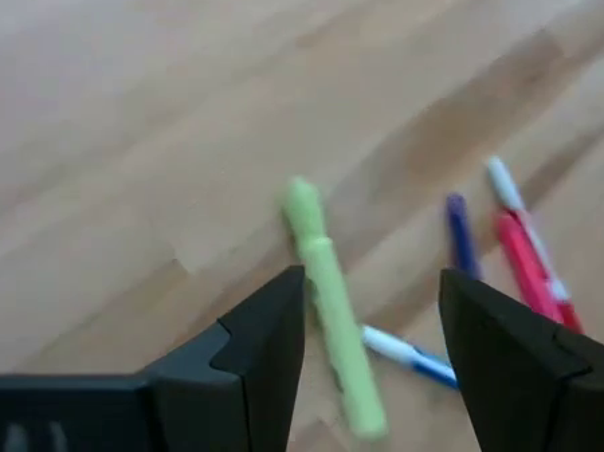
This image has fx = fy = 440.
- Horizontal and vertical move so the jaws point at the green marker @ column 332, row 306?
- You'd go 1.4 cm to the left and 5.2 cm down.
